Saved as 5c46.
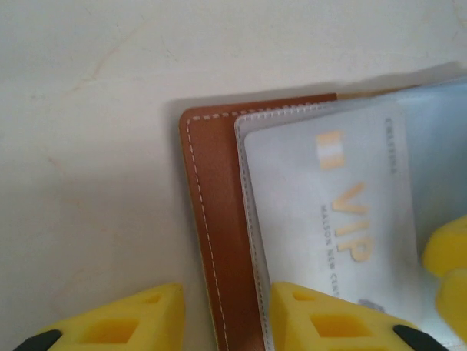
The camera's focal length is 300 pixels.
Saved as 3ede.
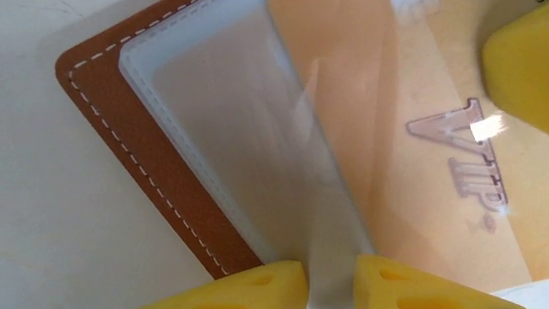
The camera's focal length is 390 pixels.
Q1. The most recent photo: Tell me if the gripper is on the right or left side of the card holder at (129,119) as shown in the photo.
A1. Right.

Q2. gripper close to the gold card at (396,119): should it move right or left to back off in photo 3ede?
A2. Left.

